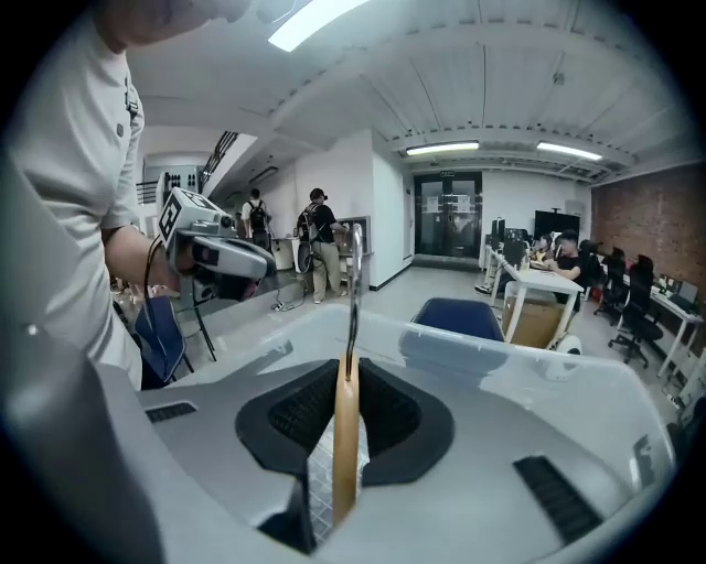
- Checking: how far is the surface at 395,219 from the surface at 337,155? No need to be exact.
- Approx. 168 cm
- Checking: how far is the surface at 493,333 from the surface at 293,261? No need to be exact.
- Approx. 396 cm
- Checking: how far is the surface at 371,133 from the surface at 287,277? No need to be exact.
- Approx. 299 cm
